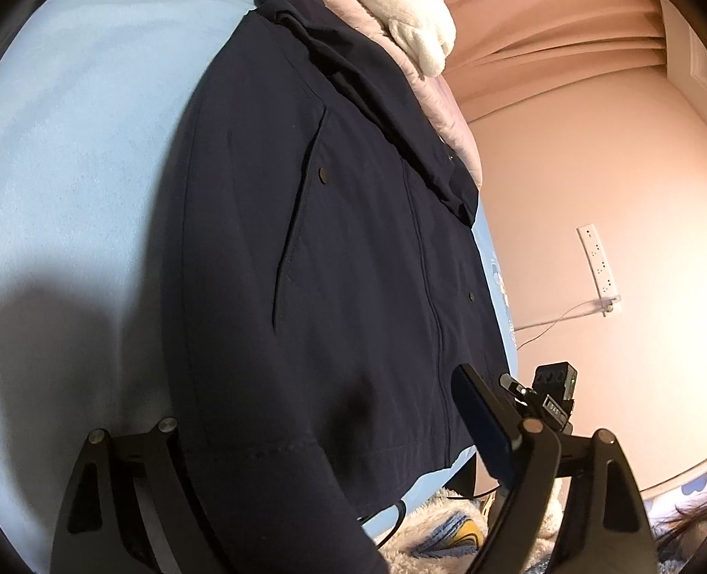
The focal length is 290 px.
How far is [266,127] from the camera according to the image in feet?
0.513

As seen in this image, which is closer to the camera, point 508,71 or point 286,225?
point 286,225

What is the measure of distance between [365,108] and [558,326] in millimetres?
1115

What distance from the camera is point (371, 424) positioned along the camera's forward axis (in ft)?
0.496

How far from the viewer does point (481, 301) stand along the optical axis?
0.429 m

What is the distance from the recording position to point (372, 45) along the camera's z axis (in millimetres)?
260

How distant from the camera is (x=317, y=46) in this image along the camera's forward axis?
0.734ft

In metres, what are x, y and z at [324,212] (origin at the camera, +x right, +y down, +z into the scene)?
(-0.019, -0.048, 0.180)

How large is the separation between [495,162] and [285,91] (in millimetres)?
1466

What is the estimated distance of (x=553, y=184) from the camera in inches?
41.97

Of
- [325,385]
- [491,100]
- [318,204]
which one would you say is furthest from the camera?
[491,100]

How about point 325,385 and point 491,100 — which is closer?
point 325,385

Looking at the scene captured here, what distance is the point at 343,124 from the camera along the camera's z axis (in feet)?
0.782

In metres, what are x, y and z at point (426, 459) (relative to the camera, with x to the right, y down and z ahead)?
(0.055, 0.132, 0.185)

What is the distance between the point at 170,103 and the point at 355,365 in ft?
0.604

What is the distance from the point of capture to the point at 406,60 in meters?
0.536

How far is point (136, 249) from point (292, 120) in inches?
5.77

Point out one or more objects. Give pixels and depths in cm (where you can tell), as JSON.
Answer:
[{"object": "white socket strip", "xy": [600, 271], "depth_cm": 86.5}, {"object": "pale blue bed sheet", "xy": [77, 183]}, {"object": "round dark button", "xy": [323, 175], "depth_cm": 19.0}]
